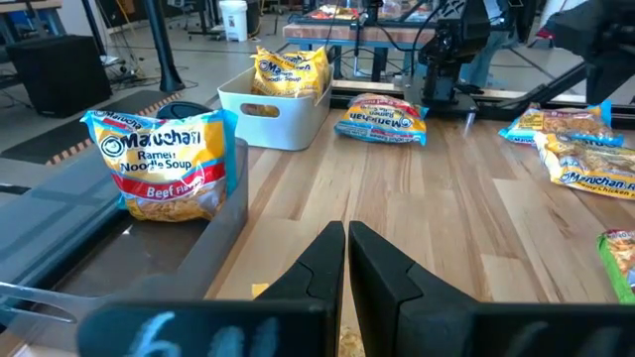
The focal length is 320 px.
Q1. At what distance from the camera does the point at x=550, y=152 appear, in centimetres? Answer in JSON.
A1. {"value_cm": 41.3}

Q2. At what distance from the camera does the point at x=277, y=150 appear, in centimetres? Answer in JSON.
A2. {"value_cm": 47.6}

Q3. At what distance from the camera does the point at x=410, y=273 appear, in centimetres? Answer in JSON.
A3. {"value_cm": 6.9}

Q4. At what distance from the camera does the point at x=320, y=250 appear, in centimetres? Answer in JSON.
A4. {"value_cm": 8.1}

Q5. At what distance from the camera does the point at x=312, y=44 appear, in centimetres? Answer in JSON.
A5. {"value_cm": 157.2}

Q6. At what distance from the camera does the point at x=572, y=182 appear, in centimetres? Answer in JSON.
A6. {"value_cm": 38.2}

